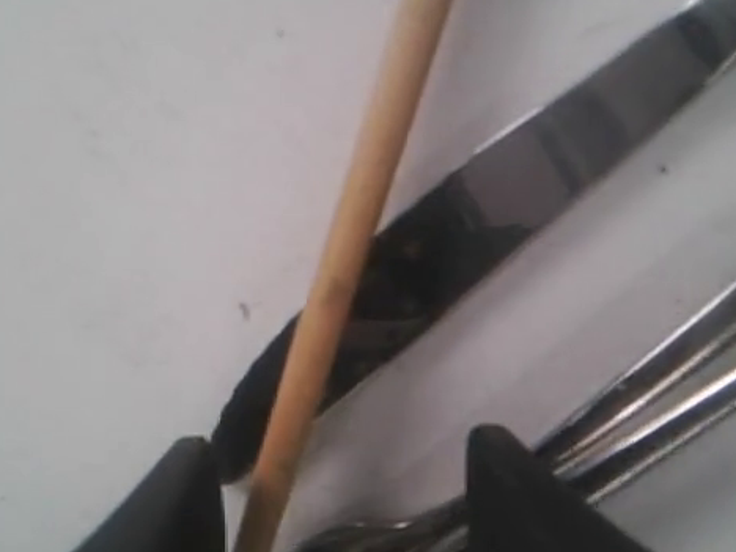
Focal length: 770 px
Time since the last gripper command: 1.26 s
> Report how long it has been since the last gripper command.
1.26 s
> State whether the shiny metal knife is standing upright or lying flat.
The knife is lying flat on the pale surface.
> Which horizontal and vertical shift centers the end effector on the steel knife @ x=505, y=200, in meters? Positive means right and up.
(+0.028, +0.048)
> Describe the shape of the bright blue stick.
The stick is not bright blue but a tan wooden colour, and it is long, thin and straight.
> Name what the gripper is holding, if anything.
Nothing, as far as can be seen
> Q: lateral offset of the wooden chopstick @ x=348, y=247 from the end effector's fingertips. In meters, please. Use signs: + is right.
+0.003
